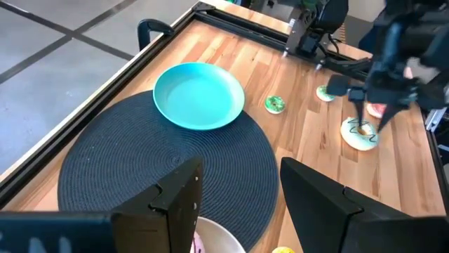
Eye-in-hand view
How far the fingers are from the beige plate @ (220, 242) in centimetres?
27.4
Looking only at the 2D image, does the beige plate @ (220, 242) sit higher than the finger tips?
no
